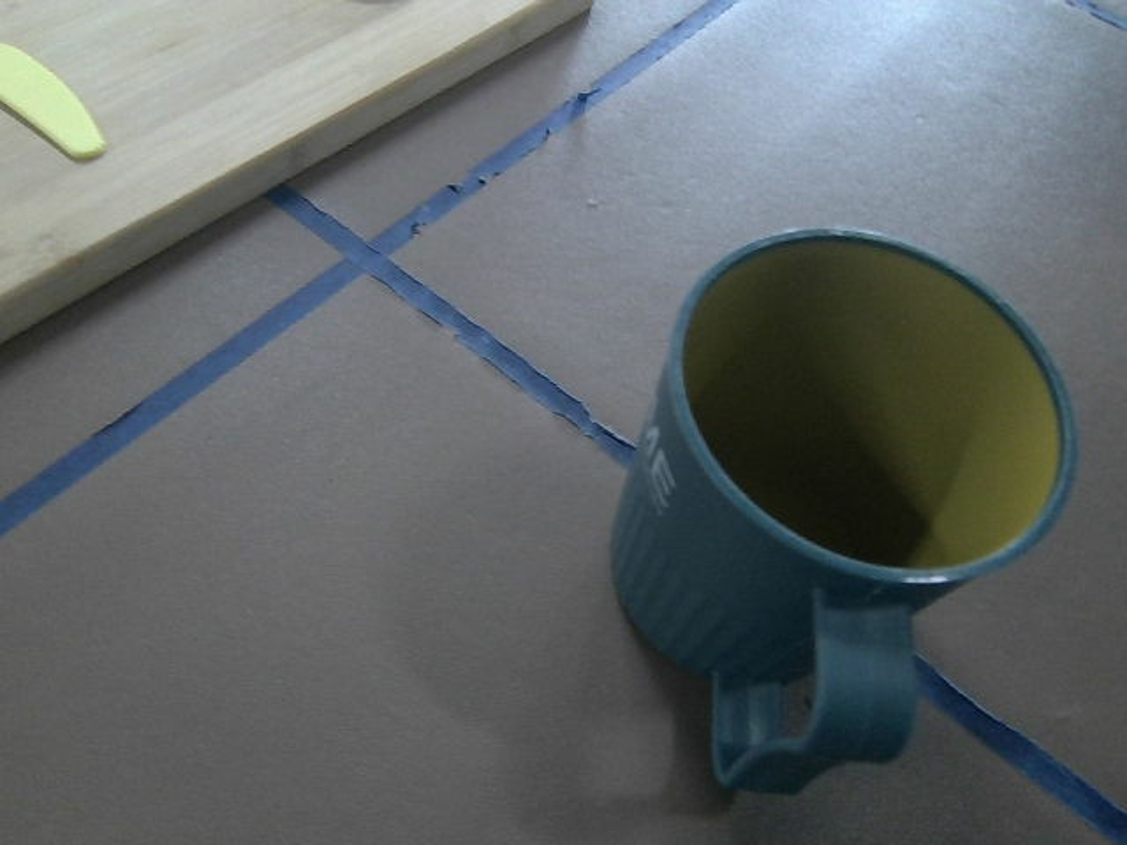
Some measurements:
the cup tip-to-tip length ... 115 millimeters
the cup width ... 65 millimeters
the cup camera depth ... 220 millimeters
